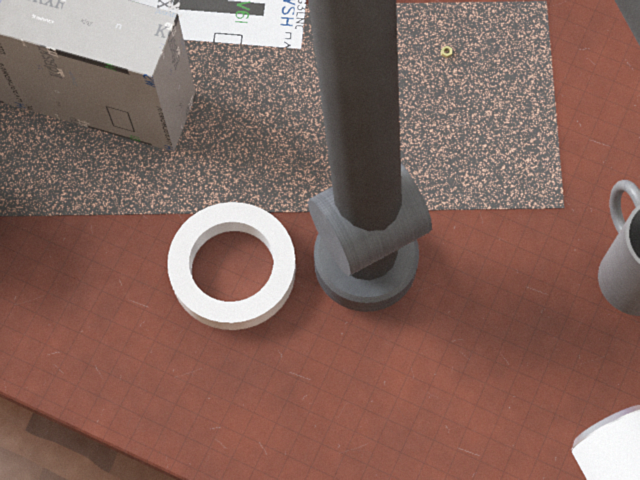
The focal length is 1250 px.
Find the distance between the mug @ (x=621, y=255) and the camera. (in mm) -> 1046
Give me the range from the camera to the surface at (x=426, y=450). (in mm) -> 1079
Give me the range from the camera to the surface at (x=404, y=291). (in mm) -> 1110
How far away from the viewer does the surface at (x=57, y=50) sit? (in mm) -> 1043
